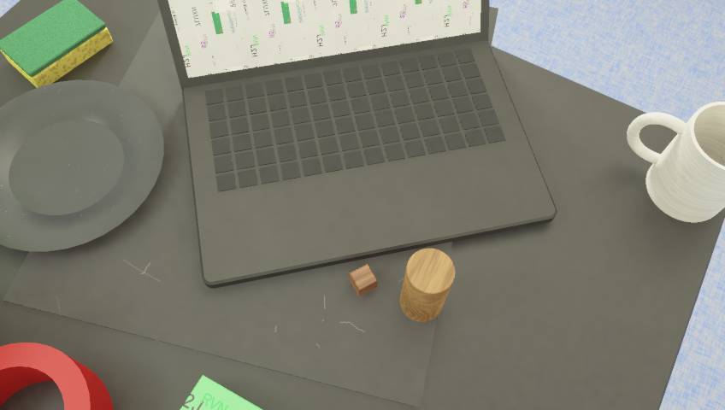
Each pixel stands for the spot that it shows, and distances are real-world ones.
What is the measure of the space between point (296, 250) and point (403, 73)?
8.31 inches

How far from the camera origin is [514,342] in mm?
498

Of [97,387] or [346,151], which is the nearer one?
[97,387]

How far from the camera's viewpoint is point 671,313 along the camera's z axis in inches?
20.12

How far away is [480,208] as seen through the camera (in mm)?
538

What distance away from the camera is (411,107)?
1.925 feet

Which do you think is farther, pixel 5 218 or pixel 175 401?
pixel 5 218

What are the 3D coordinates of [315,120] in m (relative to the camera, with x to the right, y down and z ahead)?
(-0.044, -0.078, 0.578)

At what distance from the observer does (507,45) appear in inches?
60.19

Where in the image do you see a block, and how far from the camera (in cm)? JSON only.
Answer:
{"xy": [362, 279], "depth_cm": 50.1}

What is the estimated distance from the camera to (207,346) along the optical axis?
0.49 meters

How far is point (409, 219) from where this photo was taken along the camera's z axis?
1.744ft

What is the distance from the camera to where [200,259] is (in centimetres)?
51.3

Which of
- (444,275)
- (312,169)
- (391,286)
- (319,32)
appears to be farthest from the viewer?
(319,32)

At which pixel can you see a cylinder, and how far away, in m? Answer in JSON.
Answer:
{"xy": [426, 284], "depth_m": 0.444}

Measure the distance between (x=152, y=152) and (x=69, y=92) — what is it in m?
0.11

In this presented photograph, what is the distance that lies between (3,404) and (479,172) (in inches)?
16.66

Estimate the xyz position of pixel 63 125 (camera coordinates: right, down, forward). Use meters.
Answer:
(-0.278, -0.074, 0.580)

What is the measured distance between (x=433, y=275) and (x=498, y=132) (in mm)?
188
